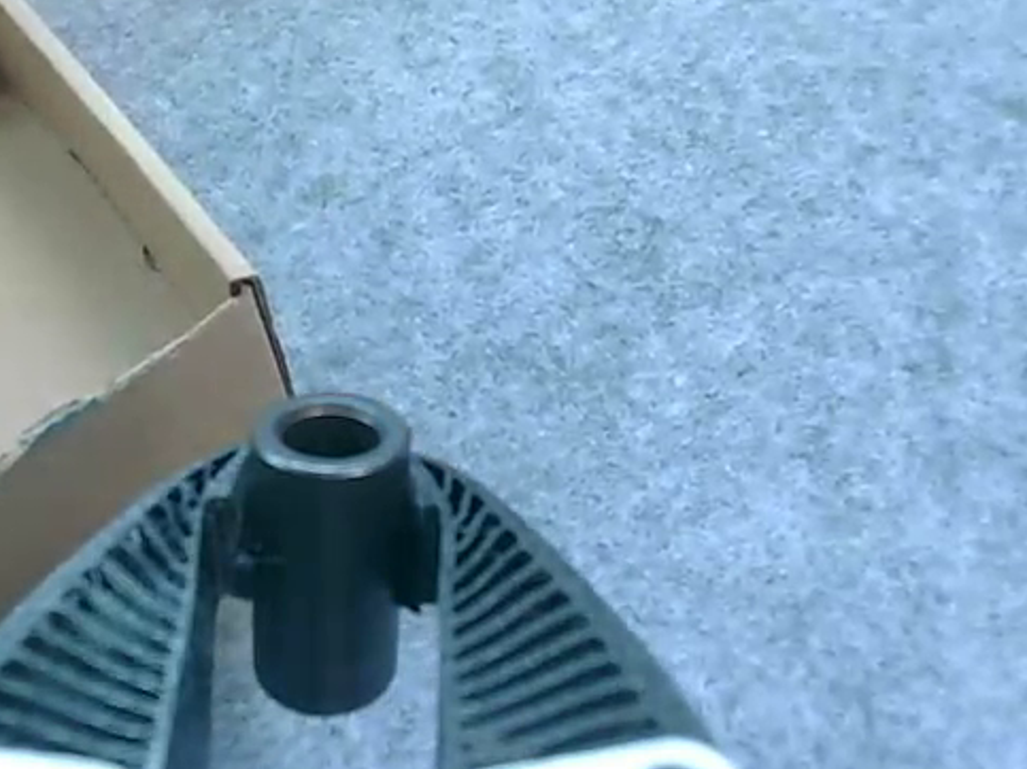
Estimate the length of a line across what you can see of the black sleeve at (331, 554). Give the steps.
Physical size: about 4.1 cm
Opposite edges: (331, 396), (331, 714)
Apparent size = 714 - 396 = 318 px
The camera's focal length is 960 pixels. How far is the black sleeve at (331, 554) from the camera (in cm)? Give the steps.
Distance from the camera = focal length * physical size / apparent size = 960 * 4.1 / 318 = 12.4 cm
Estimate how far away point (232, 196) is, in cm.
23.8
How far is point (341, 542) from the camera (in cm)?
11.5
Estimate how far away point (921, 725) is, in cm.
16.2
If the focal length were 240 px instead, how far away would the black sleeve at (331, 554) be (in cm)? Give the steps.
Distance from the camera = focal length * physical size / apparent size = 240 * 4.1 / 318 = 3.1 cm
